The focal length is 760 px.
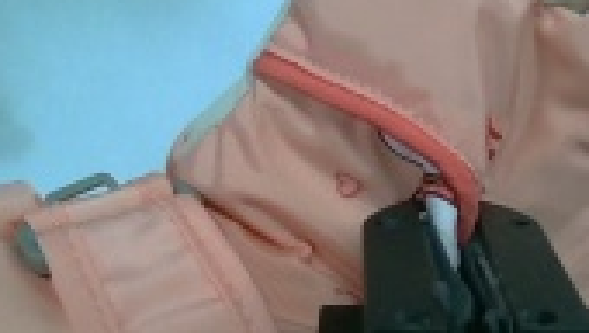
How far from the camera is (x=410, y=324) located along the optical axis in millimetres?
74

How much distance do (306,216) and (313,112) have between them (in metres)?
0.02

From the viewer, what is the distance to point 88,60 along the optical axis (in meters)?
0.23

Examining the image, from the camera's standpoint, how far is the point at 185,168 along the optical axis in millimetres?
115

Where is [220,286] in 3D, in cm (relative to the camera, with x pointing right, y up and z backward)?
(-0.9, -1.5, -9.7)

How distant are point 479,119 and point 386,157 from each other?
0.046ft

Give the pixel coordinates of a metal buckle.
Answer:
(81, 192)

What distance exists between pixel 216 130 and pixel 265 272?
26mm

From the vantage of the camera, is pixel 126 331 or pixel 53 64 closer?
pixel 126 331

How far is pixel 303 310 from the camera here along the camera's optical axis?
9.9 cm

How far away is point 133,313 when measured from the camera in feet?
0.31

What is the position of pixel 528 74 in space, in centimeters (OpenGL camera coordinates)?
(3.5, 1.4, -11.0)

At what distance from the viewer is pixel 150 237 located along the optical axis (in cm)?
10.3

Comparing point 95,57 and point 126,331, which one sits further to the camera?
point 95,57

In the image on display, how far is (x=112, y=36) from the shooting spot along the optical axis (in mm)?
236

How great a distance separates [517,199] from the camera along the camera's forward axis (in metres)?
0.10

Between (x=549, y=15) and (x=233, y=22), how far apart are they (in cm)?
13.2

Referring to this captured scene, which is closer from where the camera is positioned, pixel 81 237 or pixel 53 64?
pixel 81 237
